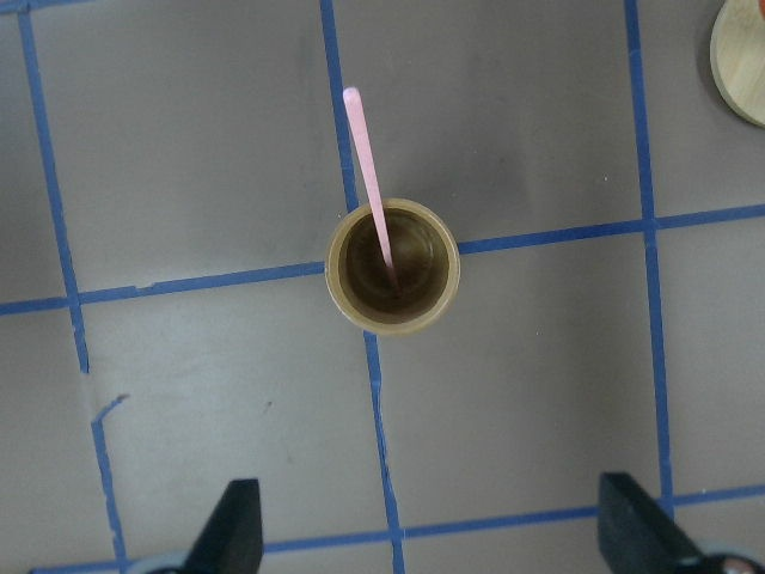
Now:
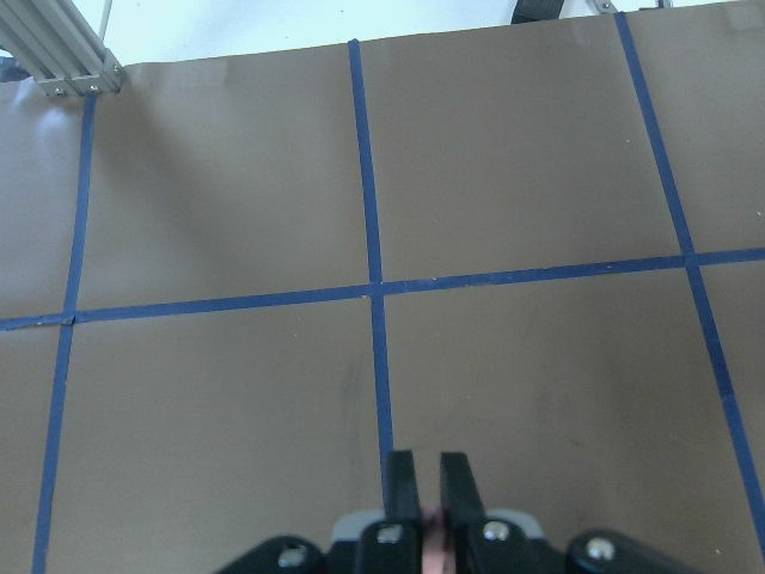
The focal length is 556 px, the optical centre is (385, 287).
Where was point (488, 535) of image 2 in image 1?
on the gripper
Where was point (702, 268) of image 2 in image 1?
out of view
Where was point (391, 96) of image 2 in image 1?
out of view
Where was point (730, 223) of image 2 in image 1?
out of view
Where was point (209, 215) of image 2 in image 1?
out of view
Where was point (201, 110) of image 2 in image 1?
out of view
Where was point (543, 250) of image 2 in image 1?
out of view
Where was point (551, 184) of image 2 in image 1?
out of view
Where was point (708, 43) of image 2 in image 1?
out of view
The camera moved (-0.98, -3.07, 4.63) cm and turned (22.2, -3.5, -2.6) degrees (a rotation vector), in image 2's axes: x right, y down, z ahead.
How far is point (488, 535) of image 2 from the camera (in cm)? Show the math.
Same point in image 1: it moves with the camera, so can't triangulate
Depth: about 11.2 cm
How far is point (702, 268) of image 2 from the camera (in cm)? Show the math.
Same point in image 1: out of view, so can't triangulate
Depth: about 41.3 cm
